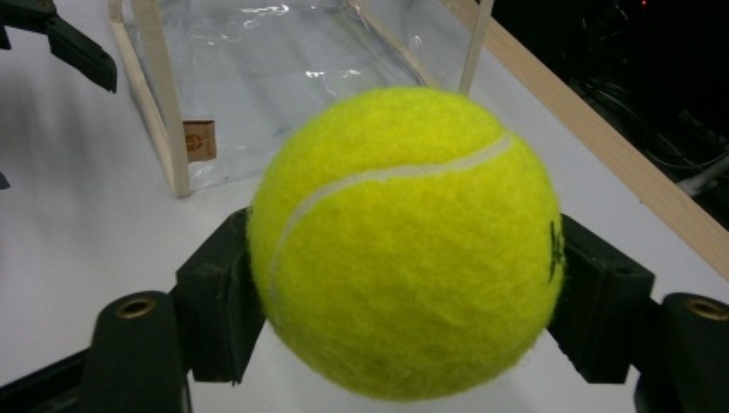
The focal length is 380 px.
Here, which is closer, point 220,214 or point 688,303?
point 688,303

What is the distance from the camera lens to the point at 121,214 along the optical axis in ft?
0.765

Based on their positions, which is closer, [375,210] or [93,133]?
[375,210]

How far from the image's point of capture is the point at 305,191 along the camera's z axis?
6.3 cm

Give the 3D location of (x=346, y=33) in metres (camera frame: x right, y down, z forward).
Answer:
(-0.019, -0.184, 0.399)

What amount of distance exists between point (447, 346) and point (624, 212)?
0.339 meters

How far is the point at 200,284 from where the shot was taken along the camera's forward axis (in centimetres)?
6.7

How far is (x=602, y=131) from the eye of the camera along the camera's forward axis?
0.422 m

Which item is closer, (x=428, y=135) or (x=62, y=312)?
(x=428, y=135)

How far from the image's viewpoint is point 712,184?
4.478ft

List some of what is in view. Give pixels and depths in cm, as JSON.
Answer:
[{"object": "ball", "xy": [404, 241], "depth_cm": 5.7}]

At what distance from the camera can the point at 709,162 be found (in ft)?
4.447

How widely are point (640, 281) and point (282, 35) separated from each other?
0.381 meters

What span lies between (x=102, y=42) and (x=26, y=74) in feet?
0.207

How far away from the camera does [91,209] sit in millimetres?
231

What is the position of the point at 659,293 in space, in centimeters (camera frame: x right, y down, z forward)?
(22.3, 6.6, 28.0)

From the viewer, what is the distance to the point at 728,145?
4.807ft
